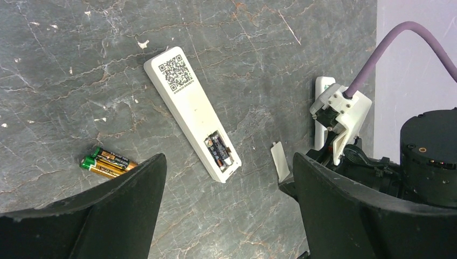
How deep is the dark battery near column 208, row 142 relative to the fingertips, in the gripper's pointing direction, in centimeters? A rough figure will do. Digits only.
6
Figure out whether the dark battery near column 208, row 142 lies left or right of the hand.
left
